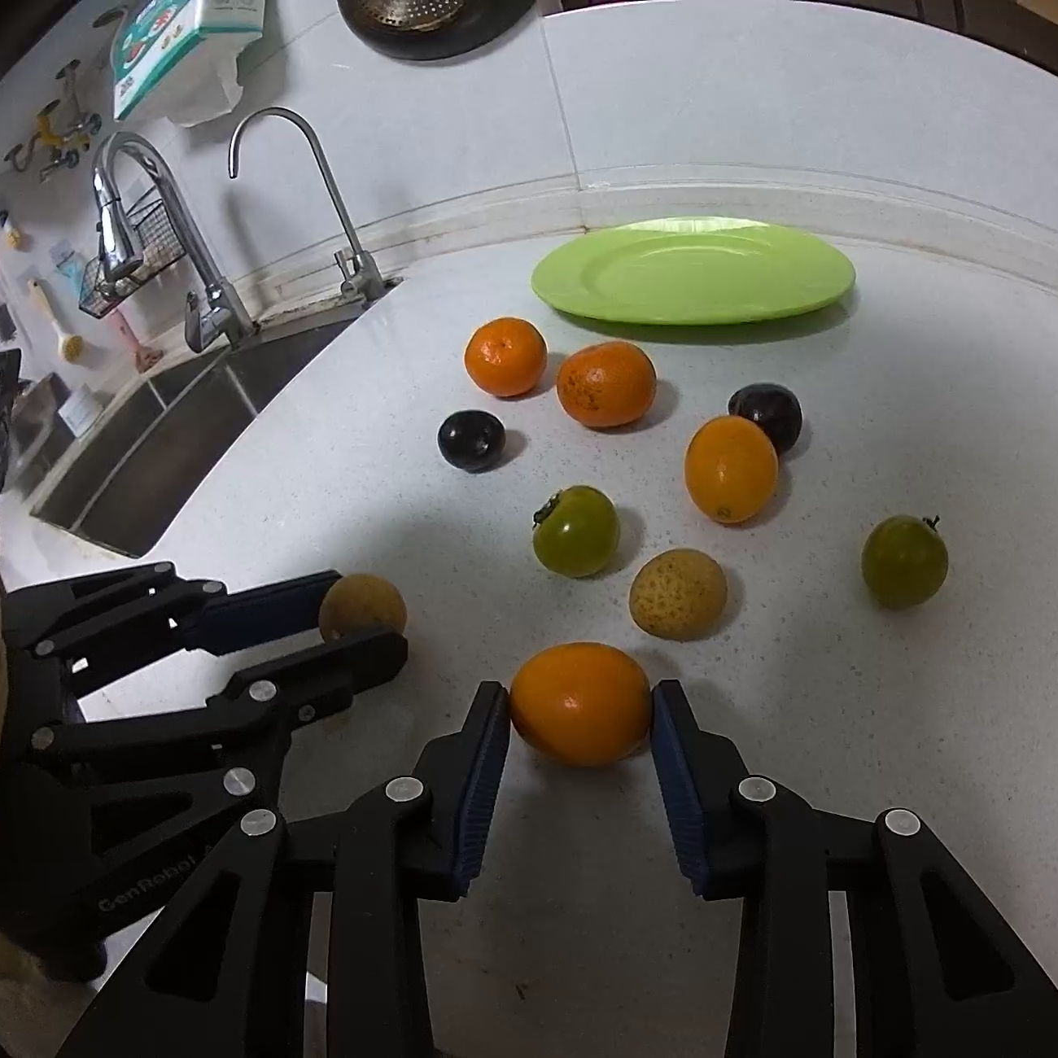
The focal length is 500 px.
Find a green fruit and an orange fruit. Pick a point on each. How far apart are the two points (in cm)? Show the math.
Green fruit: at (578, 531), depth ≈ 14.9 cm
Orange fruit: at (578, 699), depth ≈ 10.6 cm
Gap in the image plane ≈ 3.9 cm
Depth gap = 14.9 - 10.6 = 4.3 cm
Total distance = √(gap in the image plane² + depth gap²) = √(3.9² + 4.3²) = 5.8 cm
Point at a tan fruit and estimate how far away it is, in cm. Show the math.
Pixel: (677, 592)
Edge pixels: (635, 579), (724, 609)
Span in pixels = √((724 - 635)² + (609 - 579)²) = 94 px
True span ≈ 2.6 cm
Depth = focal length · true span / span in pixels = 500 · 2.6 / 94 = 13.8 cm
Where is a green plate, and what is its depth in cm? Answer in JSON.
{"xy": [677, 269], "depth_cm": 30.2}
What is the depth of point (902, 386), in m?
0.20
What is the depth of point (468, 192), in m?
0.41
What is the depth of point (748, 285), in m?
0.27
